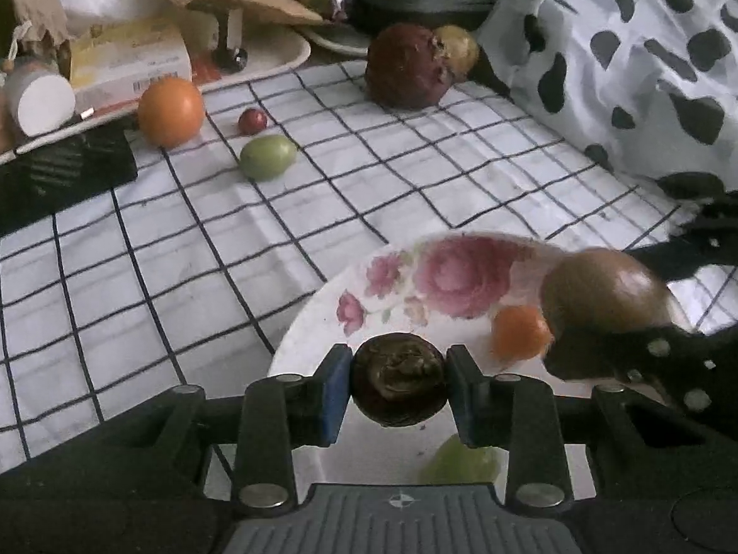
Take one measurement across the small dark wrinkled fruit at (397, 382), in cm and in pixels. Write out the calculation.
Actual size ~ 3.0 cm
Endpoints: (395, 332), (400, 426)
Size in pixels = sqrt((400 - 395)**2 + (426 - 332)**2) = 94 px
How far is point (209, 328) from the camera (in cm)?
22.4
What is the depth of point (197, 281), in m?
0.242
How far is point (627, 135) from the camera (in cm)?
39.3
